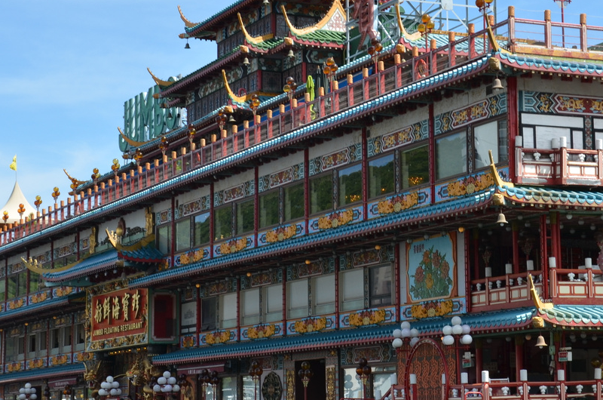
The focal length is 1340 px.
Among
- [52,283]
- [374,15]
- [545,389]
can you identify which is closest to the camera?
[545,389]

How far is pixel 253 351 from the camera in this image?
46.4 metres

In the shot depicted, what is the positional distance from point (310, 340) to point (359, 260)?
310cm

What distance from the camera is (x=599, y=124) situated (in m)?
37.7

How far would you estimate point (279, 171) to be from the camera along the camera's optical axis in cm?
4779

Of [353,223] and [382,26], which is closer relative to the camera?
[353,223]

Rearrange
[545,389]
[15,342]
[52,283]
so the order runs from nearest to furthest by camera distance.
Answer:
[545,389] → [52,283] → [15,342]

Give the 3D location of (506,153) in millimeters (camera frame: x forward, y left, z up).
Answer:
(36310, -5563, 1265)

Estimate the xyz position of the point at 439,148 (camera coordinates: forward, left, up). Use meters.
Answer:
(39.14, -4.04, 1.51)

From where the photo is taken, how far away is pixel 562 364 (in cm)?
3628

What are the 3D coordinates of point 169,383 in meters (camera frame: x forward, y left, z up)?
(50.30, 4.87, -6.76)

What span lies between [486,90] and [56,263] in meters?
35.1

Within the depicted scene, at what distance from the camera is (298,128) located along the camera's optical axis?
45.6 meters

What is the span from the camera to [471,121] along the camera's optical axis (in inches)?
1488

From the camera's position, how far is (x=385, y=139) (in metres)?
41.7

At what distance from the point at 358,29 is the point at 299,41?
4.95 m

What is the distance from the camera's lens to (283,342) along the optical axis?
45.8 m

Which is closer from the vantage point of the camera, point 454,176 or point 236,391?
point 454,176

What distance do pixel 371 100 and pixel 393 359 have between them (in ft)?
26.2

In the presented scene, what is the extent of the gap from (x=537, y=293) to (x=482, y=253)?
178 inches

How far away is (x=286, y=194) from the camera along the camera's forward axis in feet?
155

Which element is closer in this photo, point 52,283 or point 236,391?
point 236,391

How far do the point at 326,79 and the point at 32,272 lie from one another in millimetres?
27458
